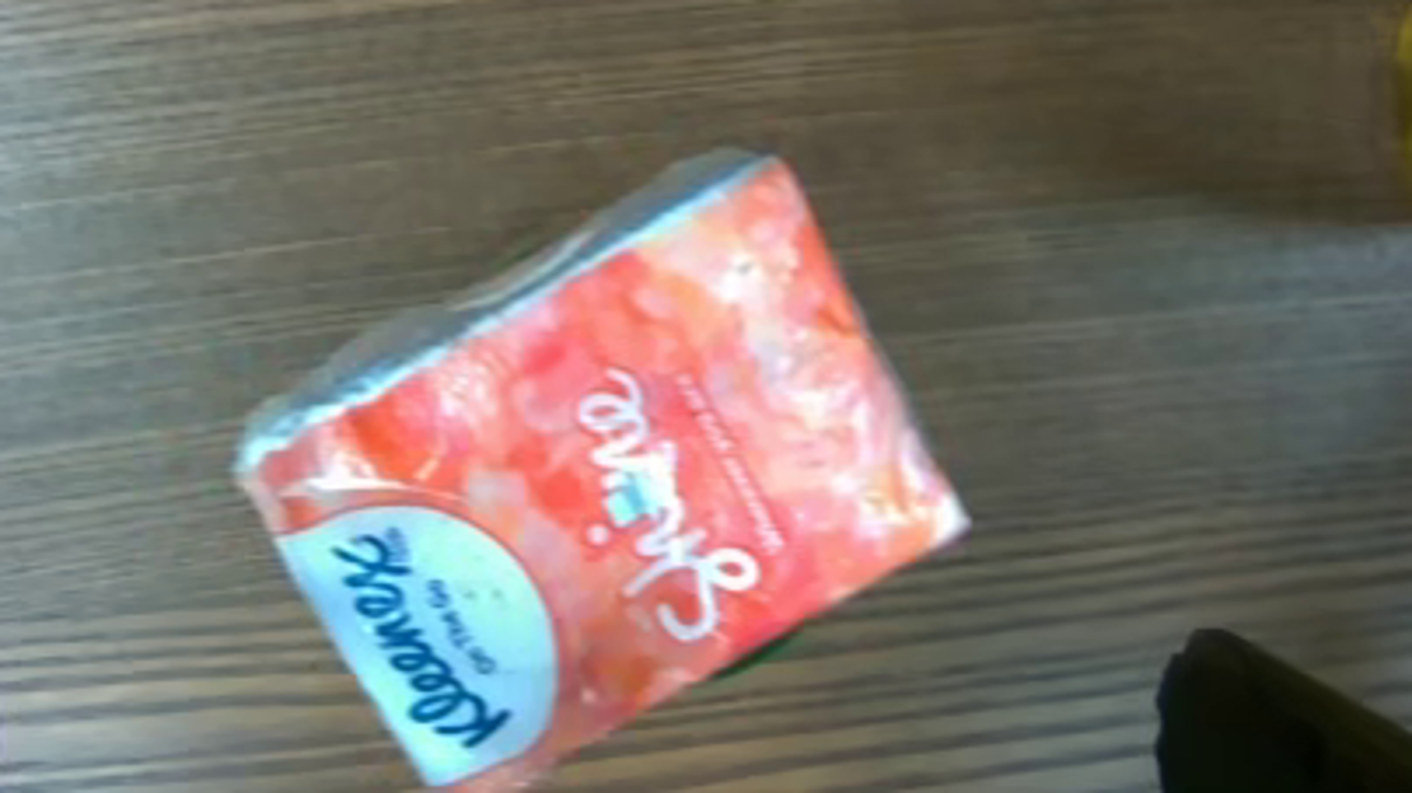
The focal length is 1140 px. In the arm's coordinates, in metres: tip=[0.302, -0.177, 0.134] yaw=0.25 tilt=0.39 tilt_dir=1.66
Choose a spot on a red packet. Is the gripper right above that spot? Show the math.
Red packet: at (592, 473)
Going straight down, the gripper lands at: (554, 580)
Error right in the image: about 0.004 m
Error up in the image: about 0.012 m
Image right, in the arm's axes = (cos(yaw), sin(yaw)) = (cos(0.25), sin(0.25)) = (0.969, 0.247)
Image up, in the arm's axes = (-sin(yaw), cos(yaw)) = (-0.247, 0.969)
Move = error right * image right + error up * image up = 0.004 * (0.969, 0.247) + 0.012 * (-0.247, 0.969) = (0.001, 0.013) m
Target = tip + move = (0.302, -0.177) + (0.001, 0.013) = (0.303, -0.164) m
Length of the move = sqrt(0.001^2 + 0.013^2) = 0.013 m
Lined up (within 0.02 m)? 0.013 < 0.02, so yes
